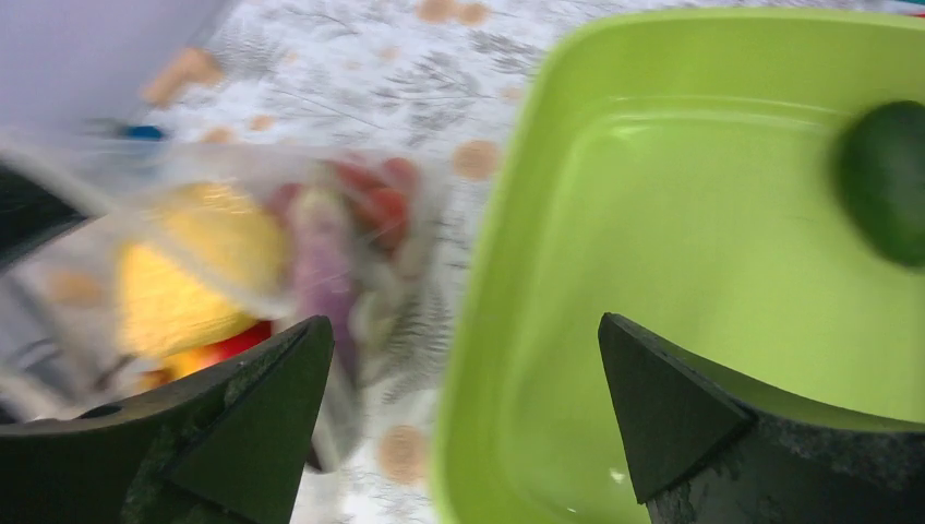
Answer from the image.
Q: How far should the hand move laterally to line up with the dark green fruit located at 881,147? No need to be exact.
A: 25 centimeters right
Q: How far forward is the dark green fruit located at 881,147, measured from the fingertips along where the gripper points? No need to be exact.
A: 15 centimeters
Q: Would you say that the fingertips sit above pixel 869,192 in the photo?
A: no
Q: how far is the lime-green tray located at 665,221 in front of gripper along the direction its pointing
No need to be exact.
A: 16 centimeters
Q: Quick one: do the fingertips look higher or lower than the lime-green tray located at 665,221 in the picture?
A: lower
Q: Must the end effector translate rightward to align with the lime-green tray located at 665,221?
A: yes
